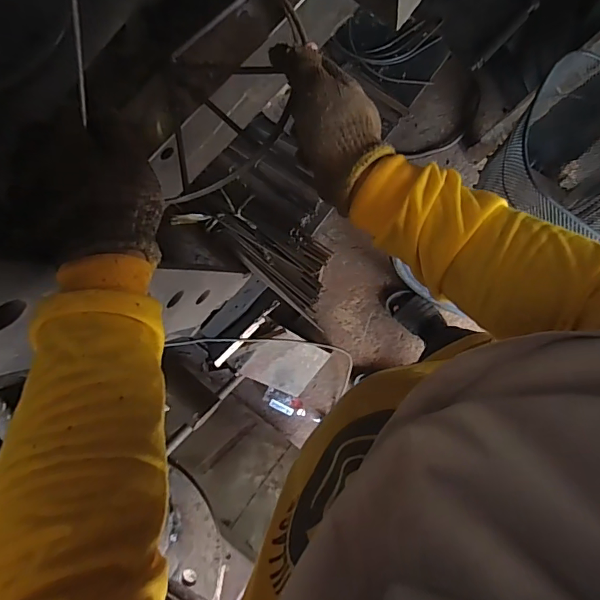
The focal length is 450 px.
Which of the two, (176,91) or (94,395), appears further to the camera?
(176,91)

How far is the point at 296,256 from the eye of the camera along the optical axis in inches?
35.99

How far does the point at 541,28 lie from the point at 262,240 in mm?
842

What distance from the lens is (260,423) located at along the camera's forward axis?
1.31m

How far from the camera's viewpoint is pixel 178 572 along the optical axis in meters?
0.54

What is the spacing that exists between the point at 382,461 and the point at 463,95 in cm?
125.2

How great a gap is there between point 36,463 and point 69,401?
0.114ft

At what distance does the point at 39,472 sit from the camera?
0.28 meters

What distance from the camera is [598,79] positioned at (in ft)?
2.68

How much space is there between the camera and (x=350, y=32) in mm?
860

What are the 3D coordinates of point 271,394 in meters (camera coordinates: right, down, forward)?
(-0.067, 0.261, 1.343)

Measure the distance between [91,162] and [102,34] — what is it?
274 millimetres

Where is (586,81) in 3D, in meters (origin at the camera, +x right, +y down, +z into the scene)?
(0.616, -0.471, 0.836)

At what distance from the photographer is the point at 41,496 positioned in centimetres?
27.2

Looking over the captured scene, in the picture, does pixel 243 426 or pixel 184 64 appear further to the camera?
pixel 243 426

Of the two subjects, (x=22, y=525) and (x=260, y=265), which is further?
(x=260, y=265)

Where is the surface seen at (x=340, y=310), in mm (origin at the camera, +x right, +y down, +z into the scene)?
(130, 23, 1332)

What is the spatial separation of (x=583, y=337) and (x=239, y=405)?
1192 mm

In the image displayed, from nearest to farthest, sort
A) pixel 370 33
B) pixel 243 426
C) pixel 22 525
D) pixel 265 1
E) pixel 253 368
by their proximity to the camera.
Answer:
pixel 22 525
pixel 265 1
pixel 370 33
pixel 253 368
pixel 243 426

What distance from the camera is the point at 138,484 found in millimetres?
310

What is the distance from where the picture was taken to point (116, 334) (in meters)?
0.33

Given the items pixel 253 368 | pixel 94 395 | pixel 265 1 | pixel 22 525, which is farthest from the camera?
pixel 253 368

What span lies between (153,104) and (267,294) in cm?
73.6
